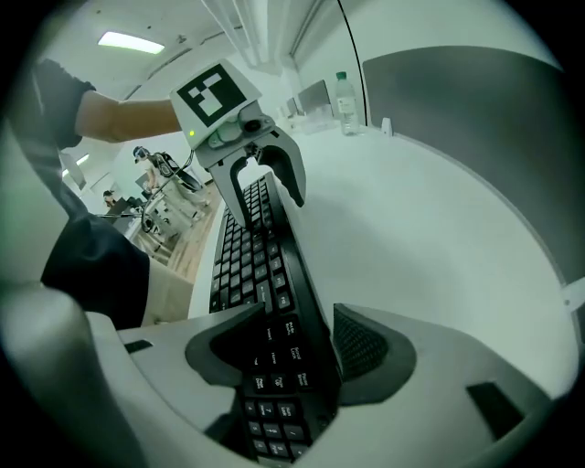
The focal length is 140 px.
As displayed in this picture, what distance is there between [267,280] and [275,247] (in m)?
0.042

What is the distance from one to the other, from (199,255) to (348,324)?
6.729 ft

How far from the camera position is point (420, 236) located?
5.26 inches

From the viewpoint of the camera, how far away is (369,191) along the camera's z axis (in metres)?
0.208

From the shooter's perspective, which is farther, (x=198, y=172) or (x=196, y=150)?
(x=198, y=172)

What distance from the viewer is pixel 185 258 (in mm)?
1780

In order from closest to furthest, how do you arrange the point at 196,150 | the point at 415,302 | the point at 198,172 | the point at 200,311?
the point at 415,302 → the point at 196,150 → the point at 200,311 → the point at 198,172

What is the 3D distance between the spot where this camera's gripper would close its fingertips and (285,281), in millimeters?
33

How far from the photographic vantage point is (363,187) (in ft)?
0.718

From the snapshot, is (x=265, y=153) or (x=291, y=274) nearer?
(x=291, y=274)

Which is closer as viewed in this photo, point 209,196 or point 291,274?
point 291,274

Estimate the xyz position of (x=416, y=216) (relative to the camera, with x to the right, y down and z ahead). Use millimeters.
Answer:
(167, -29, 150)

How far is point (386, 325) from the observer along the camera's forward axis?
60mm

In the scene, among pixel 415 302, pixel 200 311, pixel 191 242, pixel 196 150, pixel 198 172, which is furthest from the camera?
pixel 198 172

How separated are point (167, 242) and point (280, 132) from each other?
141.62 inches

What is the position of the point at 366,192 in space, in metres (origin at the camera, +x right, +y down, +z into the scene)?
(0.121, -0.075, 0.209)

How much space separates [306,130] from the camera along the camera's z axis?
23.86 inches

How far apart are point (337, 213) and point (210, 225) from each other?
231.4cm

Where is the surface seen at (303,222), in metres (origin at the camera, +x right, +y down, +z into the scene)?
(0.017, -0.023, 0.213)

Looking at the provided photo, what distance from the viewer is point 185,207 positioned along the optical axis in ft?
7.228

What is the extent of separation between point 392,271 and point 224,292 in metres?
0.193

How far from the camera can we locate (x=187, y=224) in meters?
2.315

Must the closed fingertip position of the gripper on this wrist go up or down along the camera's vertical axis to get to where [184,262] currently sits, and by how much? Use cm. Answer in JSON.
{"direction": "down", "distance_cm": 31.9}

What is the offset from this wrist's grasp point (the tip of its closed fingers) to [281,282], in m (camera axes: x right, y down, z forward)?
(-0.005, -0.007, 0.031)

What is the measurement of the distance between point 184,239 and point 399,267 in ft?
9.635

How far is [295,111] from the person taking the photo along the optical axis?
5.269 ft

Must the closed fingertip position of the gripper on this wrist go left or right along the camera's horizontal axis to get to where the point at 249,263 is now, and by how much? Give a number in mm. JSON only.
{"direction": "left", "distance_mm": 46}
